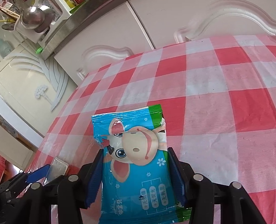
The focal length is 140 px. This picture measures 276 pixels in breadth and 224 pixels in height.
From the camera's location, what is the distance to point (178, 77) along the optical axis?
7.60 inches

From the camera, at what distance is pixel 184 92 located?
168 mm

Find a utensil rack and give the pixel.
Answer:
(29, 35)

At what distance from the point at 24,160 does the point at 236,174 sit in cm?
267.1

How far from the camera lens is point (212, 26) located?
0.212 meters

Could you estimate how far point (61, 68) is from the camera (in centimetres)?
56.2

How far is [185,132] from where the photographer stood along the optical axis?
0.426ft

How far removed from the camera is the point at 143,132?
0.115 m

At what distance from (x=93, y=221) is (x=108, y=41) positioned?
0.391 m

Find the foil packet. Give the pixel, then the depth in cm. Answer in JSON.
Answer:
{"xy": [58, 168], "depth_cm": 17.9}

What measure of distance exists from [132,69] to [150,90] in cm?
10.9

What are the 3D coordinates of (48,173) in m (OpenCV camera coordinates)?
(-0.161, 0.108, 0.187)

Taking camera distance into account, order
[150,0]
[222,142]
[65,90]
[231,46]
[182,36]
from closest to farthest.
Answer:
[222,142]
[231,46]
[150,0]
[182,36]
[65,90]

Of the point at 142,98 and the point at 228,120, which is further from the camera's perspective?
the point at 142,98

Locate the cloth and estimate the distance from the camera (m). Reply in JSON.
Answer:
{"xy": [238, 110], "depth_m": 0.112}

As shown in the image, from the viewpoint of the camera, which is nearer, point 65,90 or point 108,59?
point 108,59

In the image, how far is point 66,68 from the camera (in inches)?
19.17

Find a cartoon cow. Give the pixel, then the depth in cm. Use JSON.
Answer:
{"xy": [136, 159], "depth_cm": 10.7}

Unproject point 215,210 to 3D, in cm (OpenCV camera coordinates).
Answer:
(6.0, 7.6, 7.2)

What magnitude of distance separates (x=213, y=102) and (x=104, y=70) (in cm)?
32.7

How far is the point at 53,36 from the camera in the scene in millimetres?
340
